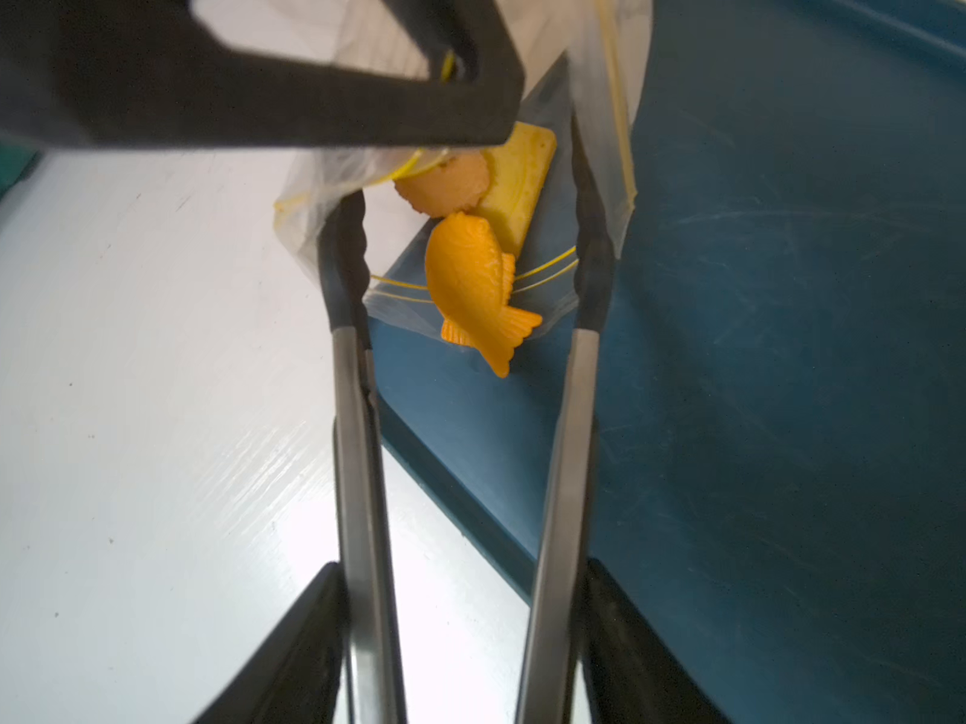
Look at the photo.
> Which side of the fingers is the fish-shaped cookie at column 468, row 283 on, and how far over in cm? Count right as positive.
+0.5
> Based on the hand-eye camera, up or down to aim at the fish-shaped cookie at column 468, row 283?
up
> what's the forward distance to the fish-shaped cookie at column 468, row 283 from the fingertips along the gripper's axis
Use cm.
9.5
